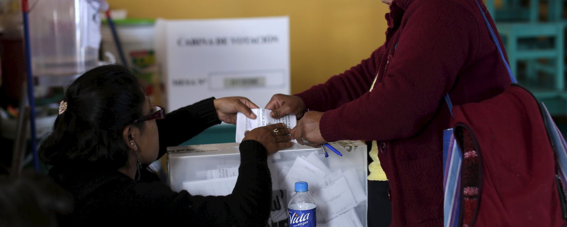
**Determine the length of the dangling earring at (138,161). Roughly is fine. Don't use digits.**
eight centimetres

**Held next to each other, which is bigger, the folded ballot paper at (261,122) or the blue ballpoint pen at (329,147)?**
the folded ballot paper

